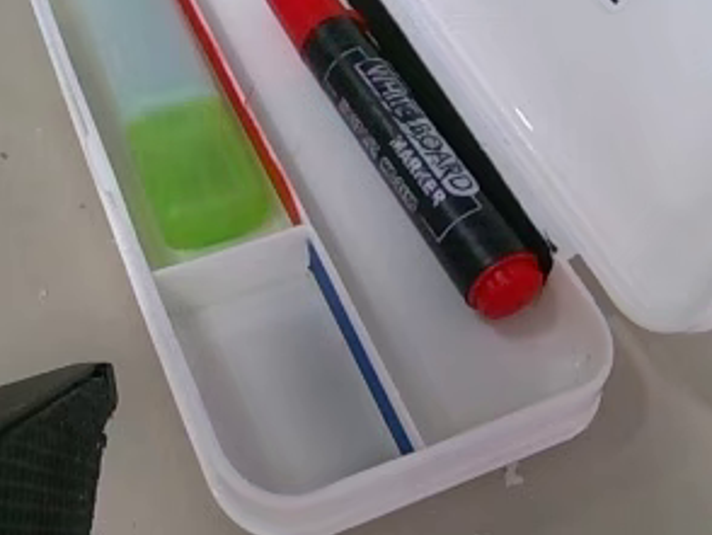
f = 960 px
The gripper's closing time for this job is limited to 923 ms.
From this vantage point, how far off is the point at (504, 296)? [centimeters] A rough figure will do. 20
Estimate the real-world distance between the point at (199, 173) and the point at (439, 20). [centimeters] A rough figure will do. 8
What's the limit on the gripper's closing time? The gripper's closing time is limited to 923 ms.
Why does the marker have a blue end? Its end is red, not blue.
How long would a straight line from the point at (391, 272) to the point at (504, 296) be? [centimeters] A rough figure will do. 3
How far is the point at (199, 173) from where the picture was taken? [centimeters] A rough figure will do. 22
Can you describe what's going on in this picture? An open white plastic case with several compartments sits on a greyish surface, its lid folded out to the right. A whiteboard marker lies in the long compartment, and a translucent item with a bright green part is in another one. A dark, ridged object pokes in at the lower left.
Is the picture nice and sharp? Not really, it's a bit soft and grainy, though the large lettering on the marker is still readable.
